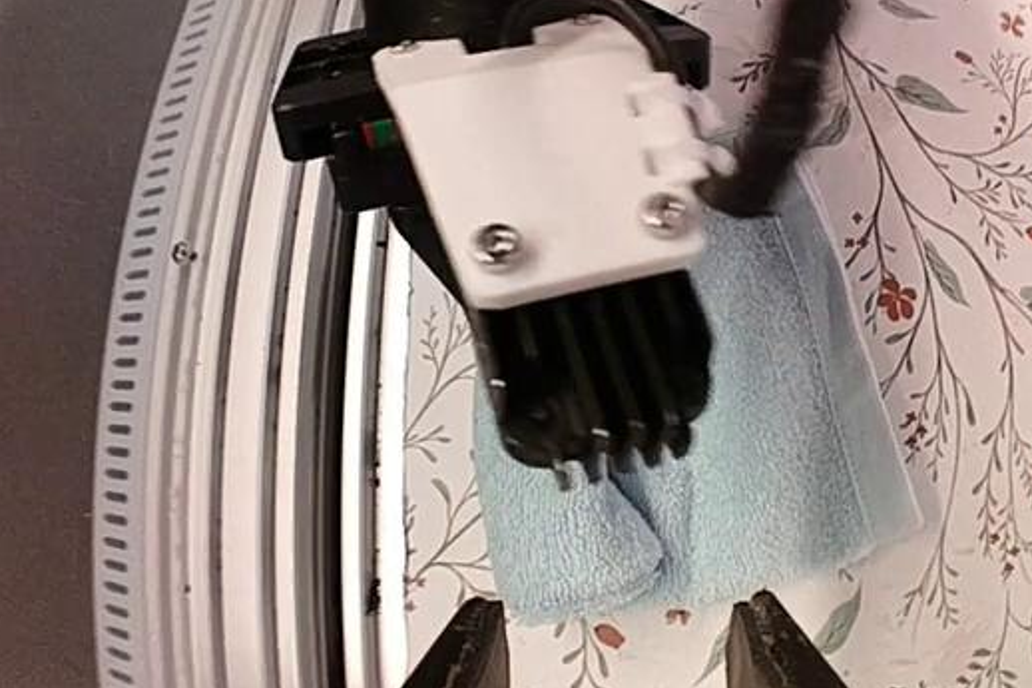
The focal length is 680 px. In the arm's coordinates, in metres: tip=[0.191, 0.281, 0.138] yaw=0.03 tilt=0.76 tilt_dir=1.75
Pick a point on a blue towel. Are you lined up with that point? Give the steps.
Blue towel: pixel (789, 489)
Spot straight below the gripper: (665, 555)
Error right in the picture: about 0.041 m
Error up in the picture: about 0.018 m
Picture right, in the arm's axes = (cos(yaw), sin(yaw)) = (cos(0.03), sin(0.03)) = (1.000, 0.030)
Picture up, in the arm's axes = (-sin(yaw), cos(yaw)) = (-0.030, 1.000)
Move = error right * picture right + error up * picture up = 0.041 * (1.000, 0.030) + 0.018 * (-0.030, 1.000) = (0.040, 0.019) m
Target = tip + move = (0.191, 0.281) + (0.040, 0.019) = (0.231, 0.300) m
Length of the move = sqrt(0.040^2 + 0.019^2) = 0.044 m
Lined up (within 0.02 m)? 0.044 >= 0.02, so no
